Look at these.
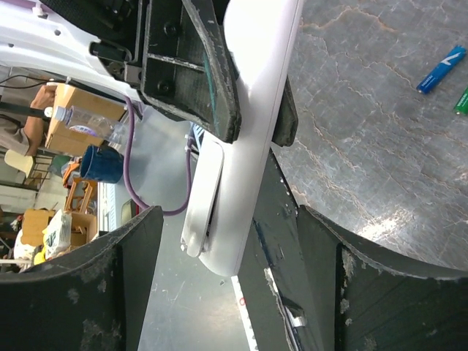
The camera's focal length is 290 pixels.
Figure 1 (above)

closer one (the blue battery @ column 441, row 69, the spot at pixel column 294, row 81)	blue battery @ column 441, row 69
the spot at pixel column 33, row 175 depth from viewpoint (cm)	521.4
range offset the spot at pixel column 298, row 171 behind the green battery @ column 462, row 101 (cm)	11.5
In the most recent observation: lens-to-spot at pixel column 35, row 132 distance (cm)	147.6
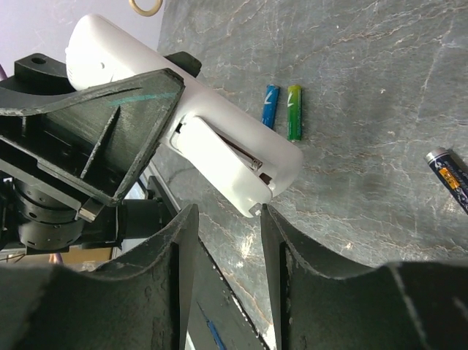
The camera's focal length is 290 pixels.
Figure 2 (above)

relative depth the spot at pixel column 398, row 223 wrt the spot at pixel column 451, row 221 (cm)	2.1
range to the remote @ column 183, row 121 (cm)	15.1
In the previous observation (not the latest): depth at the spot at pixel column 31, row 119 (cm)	146.2
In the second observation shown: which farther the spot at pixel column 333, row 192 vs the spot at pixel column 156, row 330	spot at pixel column 333, row 192
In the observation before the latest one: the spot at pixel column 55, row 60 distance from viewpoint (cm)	33.3
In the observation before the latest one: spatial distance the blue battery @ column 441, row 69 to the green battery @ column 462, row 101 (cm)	3.6
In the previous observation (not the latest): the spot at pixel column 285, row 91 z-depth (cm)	12.1
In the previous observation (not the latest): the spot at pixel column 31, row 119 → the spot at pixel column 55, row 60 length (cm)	141.0
